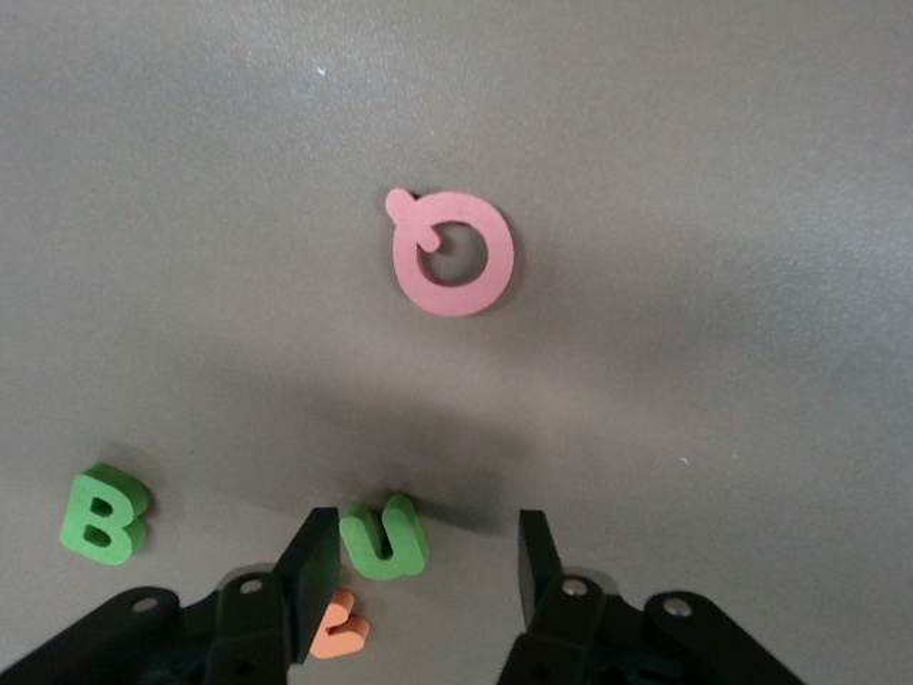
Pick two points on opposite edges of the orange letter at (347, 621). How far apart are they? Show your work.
Physical span ≈ 2.0 cm
Edges: (332, 658), (356, 600)
Span in the image = √((356 − 332)² + (658 − 600)²) = 63 px
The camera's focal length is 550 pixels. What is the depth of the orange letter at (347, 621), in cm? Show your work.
Depth = focal length × physical span / span in the image = 550 × 2.0 / 63 = 17.5 cm
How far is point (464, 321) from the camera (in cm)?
15.8
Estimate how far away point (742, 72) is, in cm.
13.4
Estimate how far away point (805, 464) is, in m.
0.158
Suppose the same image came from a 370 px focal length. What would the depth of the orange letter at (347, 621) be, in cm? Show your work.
Depth = focal length × physical span / span in the image = 370 × 2.0 / 63 = 11.7 cm
